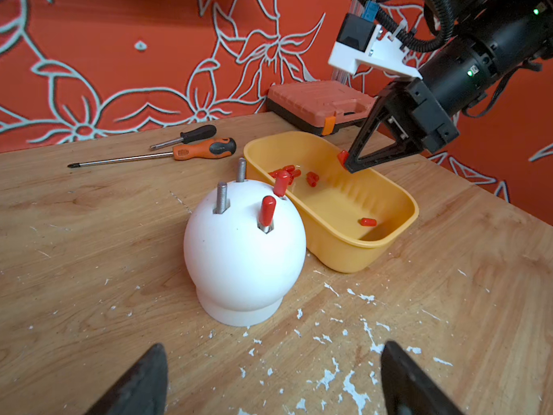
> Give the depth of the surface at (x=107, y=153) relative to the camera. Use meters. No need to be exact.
about 0.44 m
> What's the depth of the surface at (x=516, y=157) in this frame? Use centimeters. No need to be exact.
about 61 cm
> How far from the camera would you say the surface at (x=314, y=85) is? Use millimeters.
about 755 mm
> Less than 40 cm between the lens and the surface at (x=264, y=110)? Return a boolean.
false
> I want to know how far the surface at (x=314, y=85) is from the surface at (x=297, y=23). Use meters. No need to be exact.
about 0.15 m
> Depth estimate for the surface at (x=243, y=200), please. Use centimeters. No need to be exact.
about 23 cm
